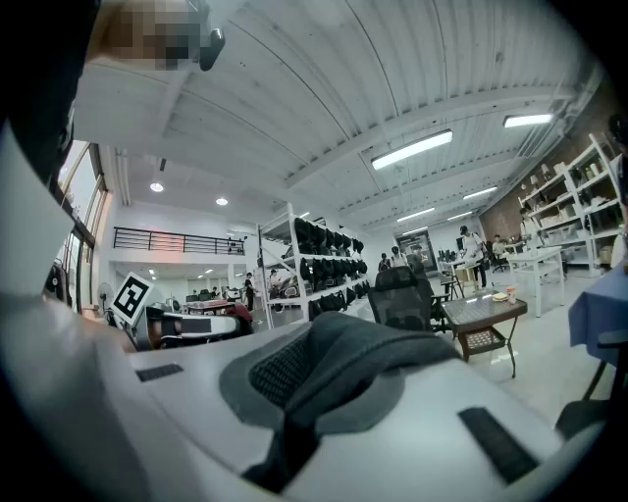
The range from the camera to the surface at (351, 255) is 314.0 centimeters.
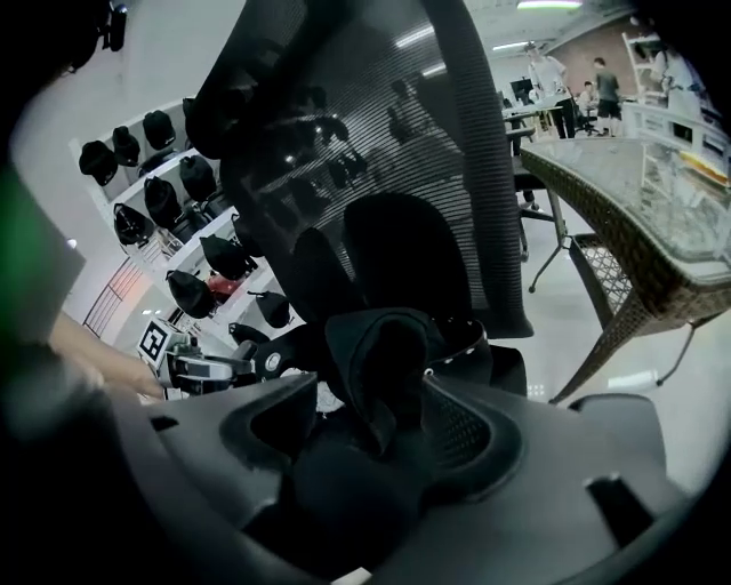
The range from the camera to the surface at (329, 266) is 28.4 centimeters.
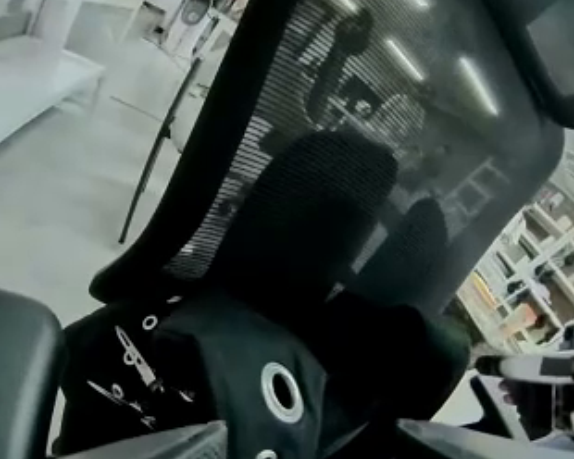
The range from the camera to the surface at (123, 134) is 150.7 centimeters.
